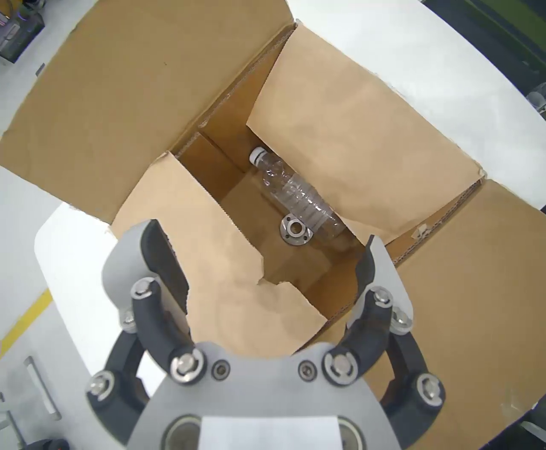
> Which one is closer up, the box seen at (128,84) or the bottle seen at (297,195)?
The box
> Estimate the distance between the camera and the spot at pixel (231,339).
19.1 centimeters
> Is the separation between the spot at pixel (80,123) and the camera under 10 centimeters? True or false?
False
> When you look at this photo, can you tell me which of the two, the spot at pixel (320,104) or the spot at pixel (263,401), is positioned farther away from the camera that took it?
The spot at pixel (320,104)
